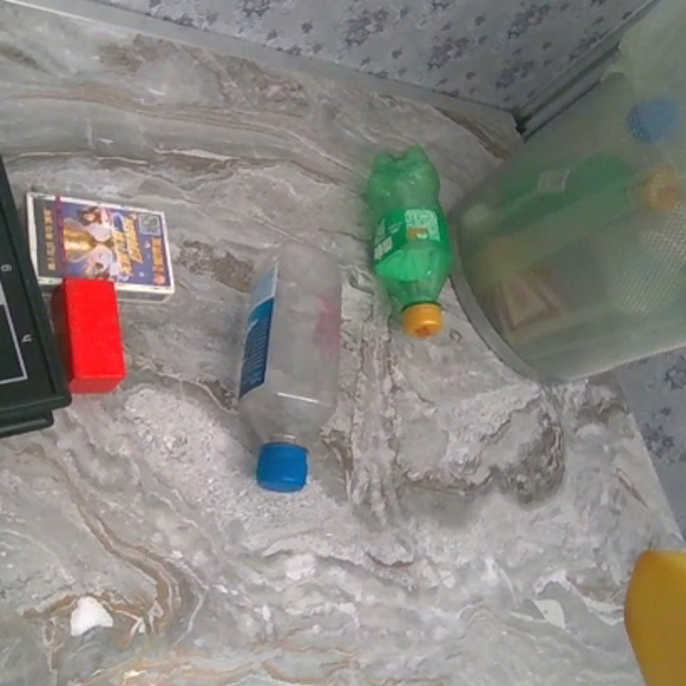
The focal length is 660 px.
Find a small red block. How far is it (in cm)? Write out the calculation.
Pixel: (86, 302)
Edge pixels: (81, 278), (97, 392)
Apparent size = sqrt((97 - 81)^2 + (392 - 278)^2) = 115 px
Physical size: about 6.5 cm
Distance from the camera = focal length * physical size / apparent size = 660 * 6.5 / 115 = 37.3 cm
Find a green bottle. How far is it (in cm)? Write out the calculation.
Pixel: (414, 248)
Edge pixels: (374, 249), (446, 236)
Apparent size = sqrt((446 - 374)^2 + (249 - 236)^2) = 73 px
Physical size: about 5.7 cm
Distance from the camera = focal length * physical size / apparent size = 660 * 5.7 / 73 = 51.5 cm
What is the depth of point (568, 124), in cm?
52.0
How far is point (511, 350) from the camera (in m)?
0.585
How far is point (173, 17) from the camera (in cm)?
55.7
